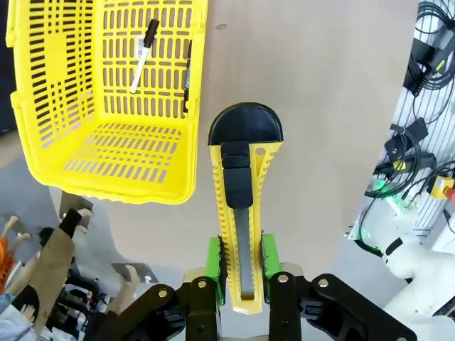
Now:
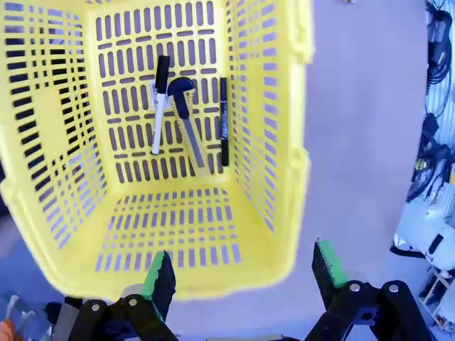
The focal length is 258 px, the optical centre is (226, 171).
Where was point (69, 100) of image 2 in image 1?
[73, 43]
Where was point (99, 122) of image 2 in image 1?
[96, 62]
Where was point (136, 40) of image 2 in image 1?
[132, 4]
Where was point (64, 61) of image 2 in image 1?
[74, 15]
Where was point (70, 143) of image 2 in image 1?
[68, 74]
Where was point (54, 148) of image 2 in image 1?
[54, 76]
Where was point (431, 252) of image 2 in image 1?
[387, 253]
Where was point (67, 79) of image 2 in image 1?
[74, 28]
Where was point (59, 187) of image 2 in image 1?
[53, 104]
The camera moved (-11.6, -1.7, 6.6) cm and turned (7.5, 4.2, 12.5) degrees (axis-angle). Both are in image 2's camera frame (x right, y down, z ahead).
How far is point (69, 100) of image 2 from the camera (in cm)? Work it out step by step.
Same point in image 1: (73, 43)
Lens distortion: too large to triangulate
Estimated depth ≈ 26.0 cm
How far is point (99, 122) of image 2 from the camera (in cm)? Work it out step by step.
Same point in image 1: (96, 62)
Lens distortion: too large to triangulate
Estimated depth ≈ 33.1 cm
